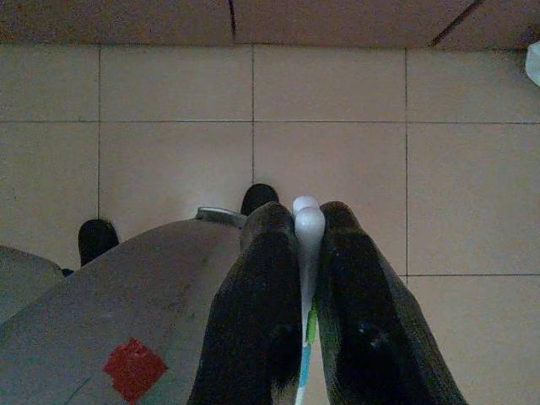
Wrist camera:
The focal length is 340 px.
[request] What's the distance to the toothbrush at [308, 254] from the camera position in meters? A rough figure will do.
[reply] 0.09
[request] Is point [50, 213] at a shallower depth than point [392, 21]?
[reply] No
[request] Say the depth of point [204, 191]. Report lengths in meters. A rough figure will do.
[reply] 0.65
